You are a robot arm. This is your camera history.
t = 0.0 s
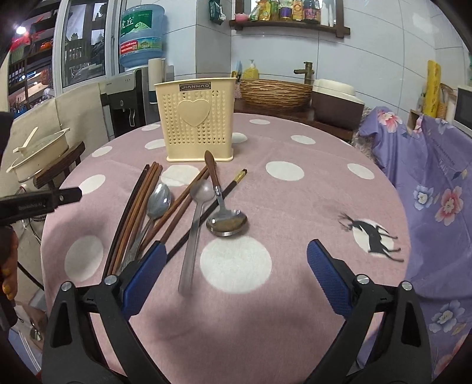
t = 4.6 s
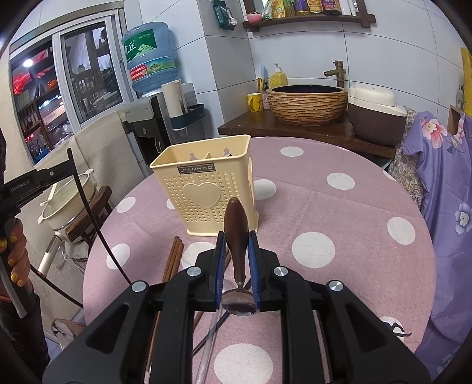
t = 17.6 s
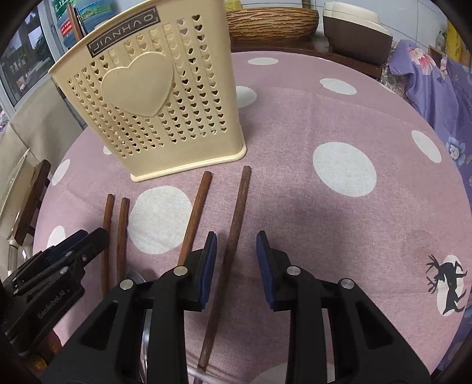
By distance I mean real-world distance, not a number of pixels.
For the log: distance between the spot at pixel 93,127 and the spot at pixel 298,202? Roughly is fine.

approx. 188 mm

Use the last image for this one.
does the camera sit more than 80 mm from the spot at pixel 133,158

yes

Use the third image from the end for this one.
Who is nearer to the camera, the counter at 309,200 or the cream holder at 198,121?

the counter

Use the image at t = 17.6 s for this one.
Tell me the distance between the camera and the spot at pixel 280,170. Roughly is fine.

approx. 161 mm

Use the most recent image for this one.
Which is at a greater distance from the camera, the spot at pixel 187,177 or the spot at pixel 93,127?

the spot at pixel 187,177

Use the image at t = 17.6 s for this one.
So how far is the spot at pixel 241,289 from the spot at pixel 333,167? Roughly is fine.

approx. 133 mm

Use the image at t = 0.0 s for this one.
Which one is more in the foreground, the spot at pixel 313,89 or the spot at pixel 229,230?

the spot at pixel 229,230

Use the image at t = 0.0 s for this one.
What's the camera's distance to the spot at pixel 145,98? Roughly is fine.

approx. 744 mm

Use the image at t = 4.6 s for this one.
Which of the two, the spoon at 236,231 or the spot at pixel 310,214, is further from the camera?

the spot at pixel 310,214

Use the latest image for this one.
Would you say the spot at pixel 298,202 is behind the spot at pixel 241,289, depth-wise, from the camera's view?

yes

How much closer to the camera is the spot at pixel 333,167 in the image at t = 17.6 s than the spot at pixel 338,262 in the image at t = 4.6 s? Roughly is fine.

72 mm

